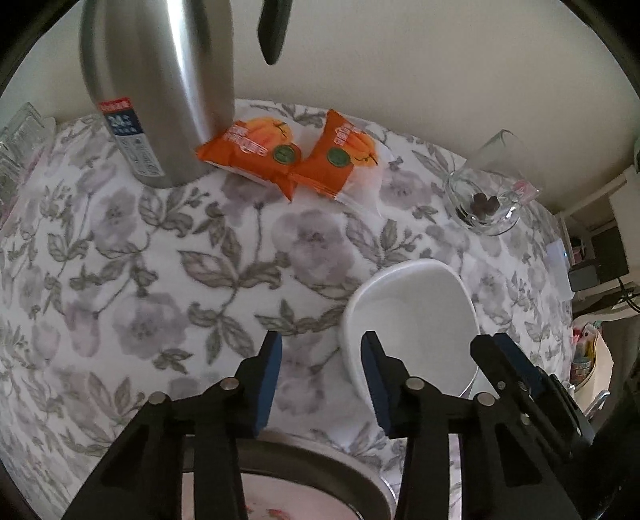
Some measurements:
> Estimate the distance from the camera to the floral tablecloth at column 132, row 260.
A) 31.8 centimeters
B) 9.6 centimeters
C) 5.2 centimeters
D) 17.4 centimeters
D
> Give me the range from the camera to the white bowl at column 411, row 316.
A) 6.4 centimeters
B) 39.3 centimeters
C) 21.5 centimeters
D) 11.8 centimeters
C
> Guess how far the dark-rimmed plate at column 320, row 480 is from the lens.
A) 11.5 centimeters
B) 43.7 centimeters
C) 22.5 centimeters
A
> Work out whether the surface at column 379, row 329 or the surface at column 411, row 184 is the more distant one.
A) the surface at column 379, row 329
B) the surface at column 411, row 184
B
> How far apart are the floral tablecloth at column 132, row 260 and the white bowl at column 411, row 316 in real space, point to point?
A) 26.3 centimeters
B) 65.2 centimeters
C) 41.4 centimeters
A
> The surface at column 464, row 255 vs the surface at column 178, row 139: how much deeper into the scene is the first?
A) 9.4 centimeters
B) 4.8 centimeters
A
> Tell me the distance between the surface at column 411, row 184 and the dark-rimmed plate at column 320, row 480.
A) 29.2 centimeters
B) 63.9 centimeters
A
